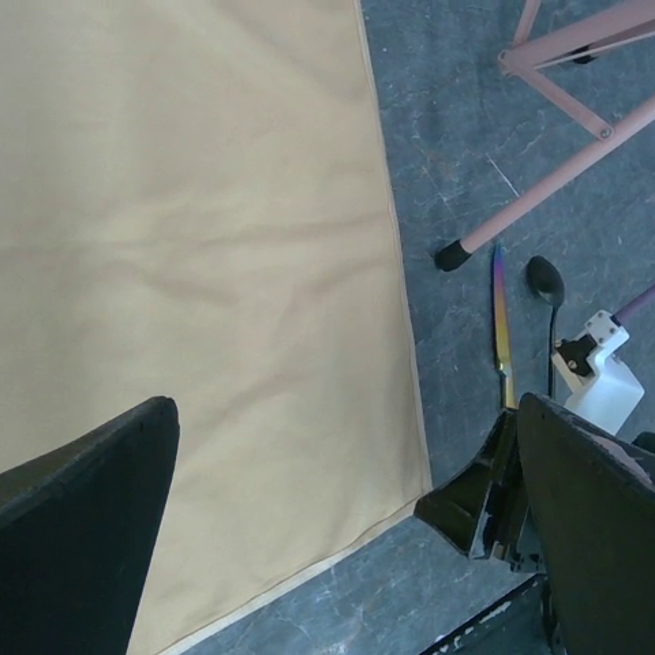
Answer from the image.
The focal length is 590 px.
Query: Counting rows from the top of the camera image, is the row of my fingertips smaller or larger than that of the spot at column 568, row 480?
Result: smaller
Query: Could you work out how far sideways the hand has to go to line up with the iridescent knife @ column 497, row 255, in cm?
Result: right 13.8 centimeters
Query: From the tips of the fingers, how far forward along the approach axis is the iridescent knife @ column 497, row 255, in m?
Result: approx. 0.314 meters
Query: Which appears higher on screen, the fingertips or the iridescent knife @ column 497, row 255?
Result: the iridescent knife @ column 497, row 255
